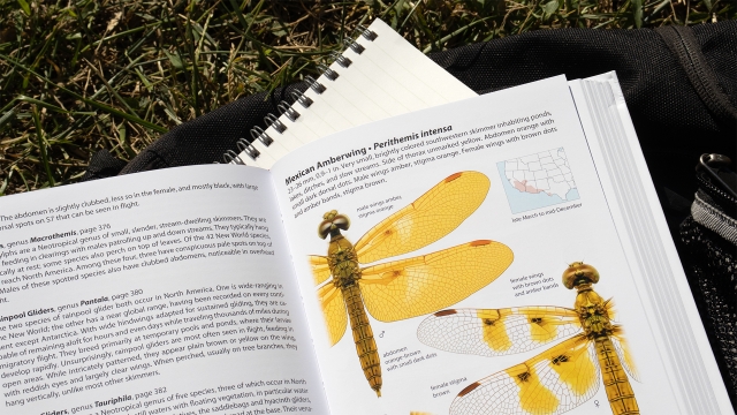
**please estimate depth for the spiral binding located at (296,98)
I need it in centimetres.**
Looking through the camera, the spiral binding located at (296,98) is about 53.7 centimetres away.

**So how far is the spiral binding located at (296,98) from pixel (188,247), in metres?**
The distance of the spiral binding located at (296,98) from pixel (188,247) is about 0.096 metres.

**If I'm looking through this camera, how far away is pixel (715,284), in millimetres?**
From where the picture was taken, pixel (715,284) is about 492 millimetres away.

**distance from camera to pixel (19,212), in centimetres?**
The estimated depth of pixel (19,212) from the camera is 48.9 centimetres.

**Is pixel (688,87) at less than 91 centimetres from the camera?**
yes

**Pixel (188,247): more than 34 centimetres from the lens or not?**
yes

